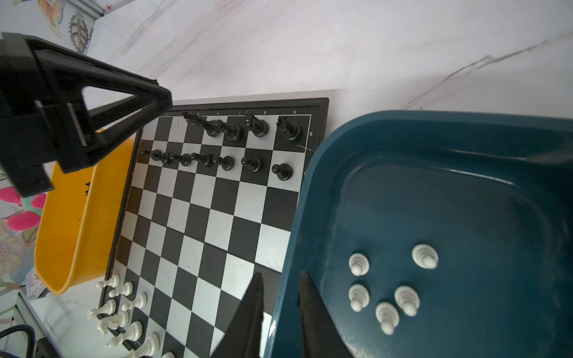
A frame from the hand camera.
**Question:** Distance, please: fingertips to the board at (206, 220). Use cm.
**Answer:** Something like 16.5 cm.

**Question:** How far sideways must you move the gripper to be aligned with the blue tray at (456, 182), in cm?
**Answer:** Something like 13.5 cm to the right.

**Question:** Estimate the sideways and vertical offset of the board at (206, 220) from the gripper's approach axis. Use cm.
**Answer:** In the end effector's frame, pointing the fingers straight at the board at (206, 220) calls for a shift of 8.3 cm to the left and 6.9 cm down.

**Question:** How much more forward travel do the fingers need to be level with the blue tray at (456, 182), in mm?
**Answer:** Roughly 67 mm.

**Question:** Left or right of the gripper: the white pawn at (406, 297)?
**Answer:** Looks like right.

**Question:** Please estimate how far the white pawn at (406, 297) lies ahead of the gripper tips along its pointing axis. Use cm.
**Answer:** 2.7 cm from the fingertips.

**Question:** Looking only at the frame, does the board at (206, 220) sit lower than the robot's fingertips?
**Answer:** No.

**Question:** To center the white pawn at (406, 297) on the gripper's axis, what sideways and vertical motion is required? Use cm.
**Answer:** Move the gripper 9.4 cm to the right and 5.5 cm down.

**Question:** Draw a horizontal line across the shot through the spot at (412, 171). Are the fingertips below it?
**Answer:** Yes.

